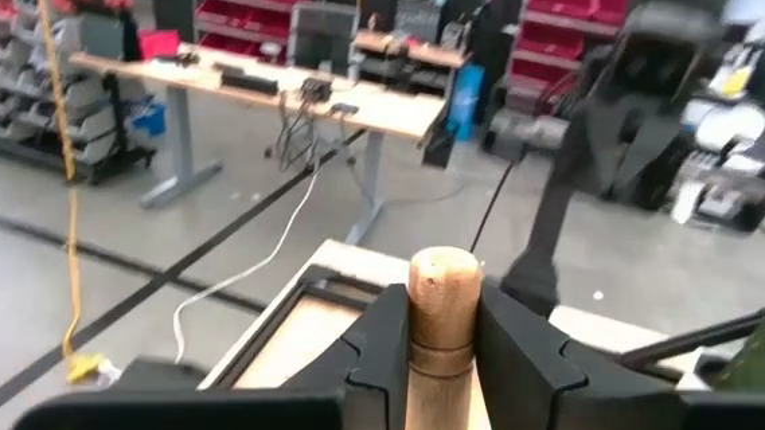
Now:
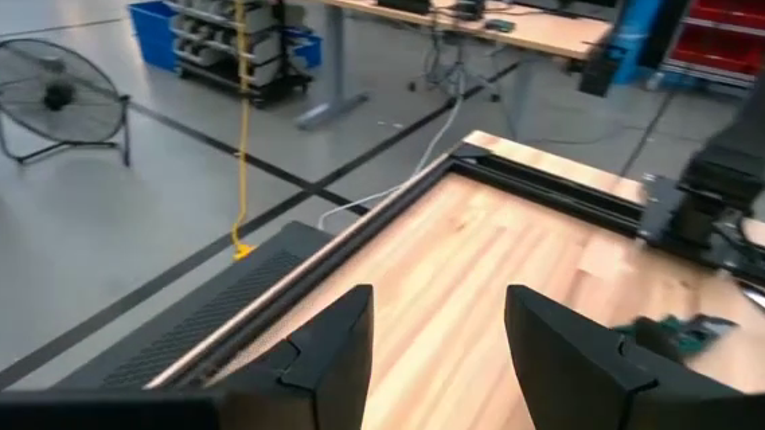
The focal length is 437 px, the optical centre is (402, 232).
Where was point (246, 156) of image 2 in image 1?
[78, 247]
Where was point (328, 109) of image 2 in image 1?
[177, 184]
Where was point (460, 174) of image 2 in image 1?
[313, 295]
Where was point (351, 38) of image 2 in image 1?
[198, 105]
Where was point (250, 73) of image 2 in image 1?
[78, 150]
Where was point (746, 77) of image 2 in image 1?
[559, 131]
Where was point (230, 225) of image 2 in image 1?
[61, 334]
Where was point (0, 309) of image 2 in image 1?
out of view
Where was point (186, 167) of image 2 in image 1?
out of view
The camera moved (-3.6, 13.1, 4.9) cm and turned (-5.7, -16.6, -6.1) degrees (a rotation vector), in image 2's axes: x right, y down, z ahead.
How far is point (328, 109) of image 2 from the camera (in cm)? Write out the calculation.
Same point in image 1: (177, 184)
Lens distortion: small
Without the rotation = (177, 184) rotated by (5.7, 16.6, 6.1) degrees = (325, 130)
Disparity in y = 130 - 109 = 21 px
Pixels from centre = 130 - 232 = -102 px
Depth = (focal length * move down - pixels from centre * move ahead) / disparity = (437 * 13.1 - (-102) * 4.9) / 21 = (5724.7 - (-499.8)) / 21 = 6224.5 / 21 = 296.4 cm
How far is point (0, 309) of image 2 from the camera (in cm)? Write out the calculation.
Same point in image 1: out of view, so can't triangulate
Depth by eye ~ 149.9 cm
